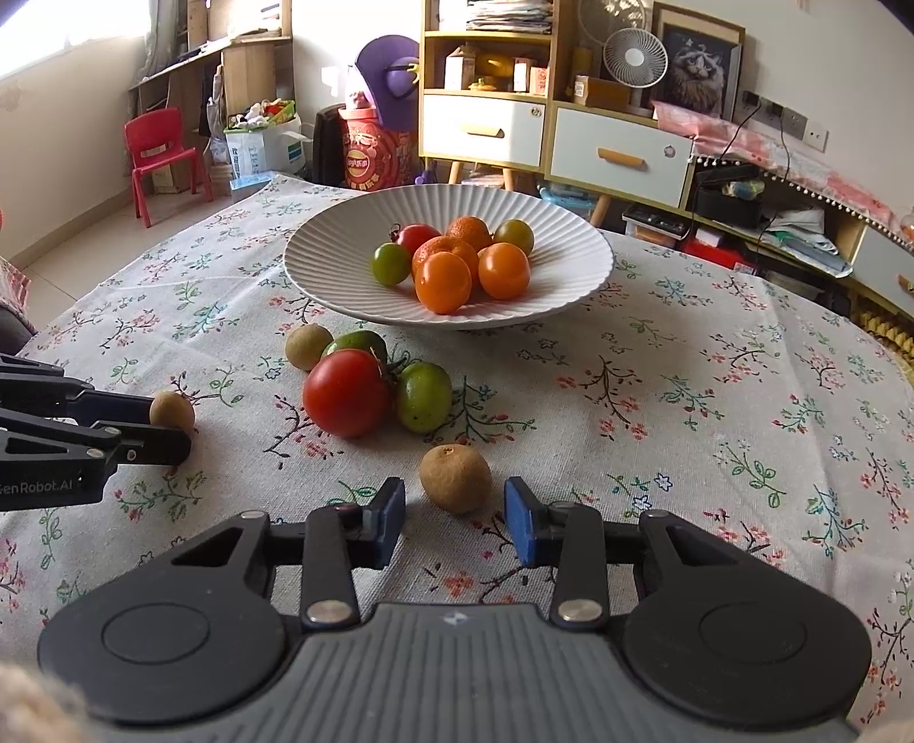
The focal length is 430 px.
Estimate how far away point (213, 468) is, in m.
0.176
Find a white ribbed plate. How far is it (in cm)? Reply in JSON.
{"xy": [328, 256], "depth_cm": 26.7}
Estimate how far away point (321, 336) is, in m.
0.219
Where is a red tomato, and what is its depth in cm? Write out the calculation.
Pixel: (344, 393)
Edges: (326, 357), (365, 434)
Apparent span = √((365 - 326)² + (434 - 357)²) = 86 px
Real span ≈ 3.8 cm
Depth = focal length · real span / apparent span = 430 · 3.8 / 86 = 19.0 cm
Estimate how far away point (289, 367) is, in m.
0.230
